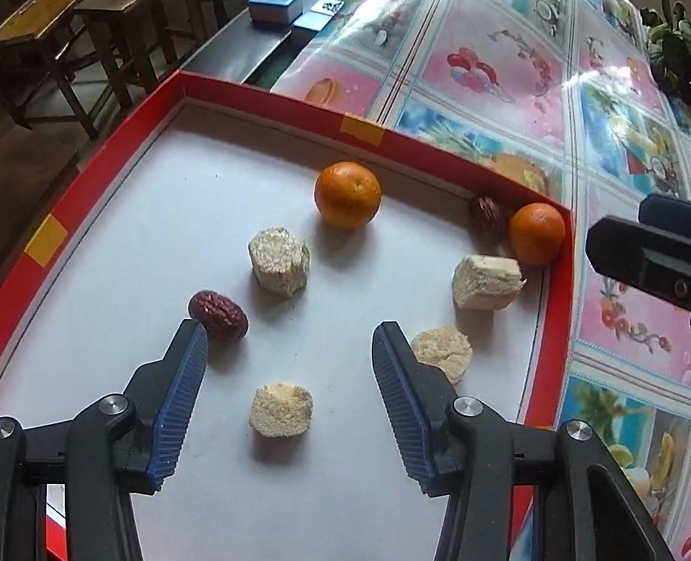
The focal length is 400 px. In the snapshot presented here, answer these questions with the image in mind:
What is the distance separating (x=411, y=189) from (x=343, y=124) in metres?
0.054

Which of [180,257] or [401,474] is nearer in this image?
[401,474]

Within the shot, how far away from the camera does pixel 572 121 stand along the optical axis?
279 mm

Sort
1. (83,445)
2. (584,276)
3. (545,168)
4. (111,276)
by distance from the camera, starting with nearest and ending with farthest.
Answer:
(83,445) → (111,276) → (584,276) → (545,168)

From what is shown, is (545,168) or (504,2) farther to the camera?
(504,2)

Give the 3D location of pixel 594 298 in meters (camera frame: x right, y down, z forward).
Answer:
(0.159, 0.015, 0.216)

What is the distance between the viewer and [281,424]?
15.3 cm

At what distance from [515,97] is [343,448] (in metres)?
0.286

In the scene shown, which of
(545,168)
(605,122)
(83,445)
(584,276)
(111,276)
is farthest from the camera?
(605,122)

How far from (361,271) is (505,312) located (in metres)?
0.082

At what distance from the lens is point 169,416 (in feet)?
0.260

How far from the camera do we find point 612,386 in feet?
0.635

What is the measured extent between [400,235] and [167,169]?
141 millimetres

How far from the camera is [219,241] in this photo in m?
0.196

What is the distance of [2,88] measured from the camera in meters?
0.906

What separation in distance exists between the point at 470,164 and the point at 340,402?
0.466ft

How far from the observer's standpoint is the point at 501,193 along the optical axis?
21.5 centimetres

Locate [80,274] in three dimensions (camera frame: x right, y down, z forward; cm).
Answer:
(-14.1, 0.0, 17.8)

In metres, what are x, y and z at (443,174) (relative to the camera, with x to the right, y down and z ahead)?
(0.058, -0.060, 0.219)

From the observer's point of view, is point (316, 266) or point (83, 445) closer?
point (83, 445)

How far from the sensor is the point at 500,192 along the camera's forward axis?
0.215 metres

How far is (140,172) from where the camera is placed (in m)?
0.207

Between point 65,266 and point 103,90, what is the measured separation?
1.539m
